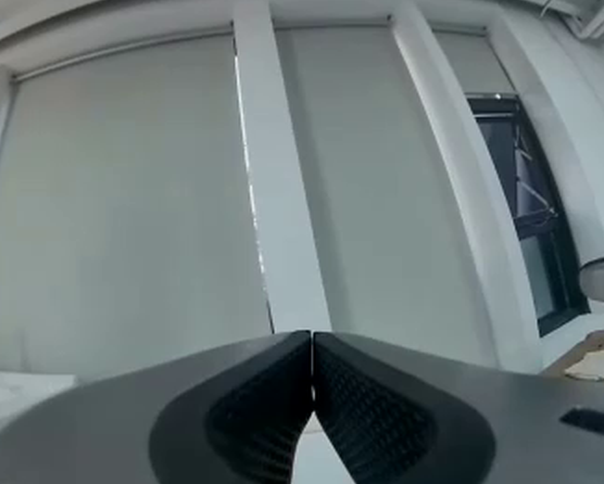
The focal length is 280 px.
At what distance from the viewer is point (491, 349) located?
122.4cm

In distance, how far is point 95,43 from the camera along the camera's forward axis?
1210 mm

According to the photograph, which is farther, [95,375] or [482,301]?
[482,301]

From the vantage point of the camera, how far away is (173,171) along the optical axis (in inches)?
47.54

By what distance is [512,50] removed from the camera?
1376 millimetres

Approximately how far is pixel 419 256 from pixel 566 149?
1.253 metres

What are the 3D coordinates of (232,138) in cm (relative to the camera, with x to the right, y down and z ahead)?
(-33.7, -49.0, 125.3)

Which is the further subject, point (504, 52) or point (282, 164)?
point (504, 52)

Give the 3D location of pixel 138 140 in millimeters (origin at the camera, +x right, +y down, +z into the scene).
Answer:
(-821, -482, 1215)

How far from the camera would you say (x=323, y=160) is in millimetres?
1285

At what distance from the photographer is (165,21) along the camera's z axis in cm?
121.4

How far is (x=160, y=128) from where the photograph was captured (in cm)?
123.1

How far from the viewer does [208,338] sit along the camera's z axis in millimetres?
1126

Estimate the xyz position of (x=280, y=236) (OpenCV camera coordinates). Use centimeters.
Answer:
(-8.2, -2.0, 107.6)

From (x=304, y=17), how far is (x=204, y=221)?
134.0 cm

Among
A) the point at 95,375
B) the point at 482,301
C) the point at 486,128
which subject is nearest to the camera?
the point at 95,375

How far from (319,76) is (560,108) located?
1.569m

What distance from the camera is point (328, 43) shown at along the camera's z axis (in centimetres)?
139.4

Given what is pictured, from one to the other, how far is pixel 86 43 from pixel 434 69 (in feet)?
6.814

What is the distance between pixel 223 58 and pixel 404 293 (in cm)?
154.8

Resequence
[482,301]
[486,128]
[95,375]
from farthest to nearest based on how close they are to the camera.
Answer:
[486,128] → [482,301] → [95,375]

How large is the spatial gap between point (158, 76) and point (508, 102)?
7.349 ft
